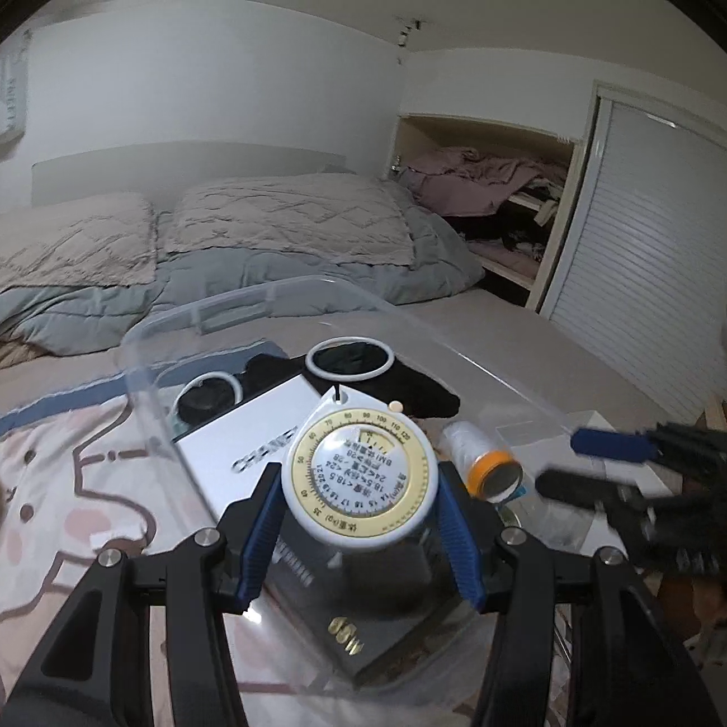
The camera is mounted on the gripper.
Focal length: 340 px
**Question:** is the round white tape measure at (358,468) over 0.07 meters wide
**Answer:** No.

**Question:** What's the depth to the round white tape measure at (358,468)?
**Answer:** Around 0.106 meters.

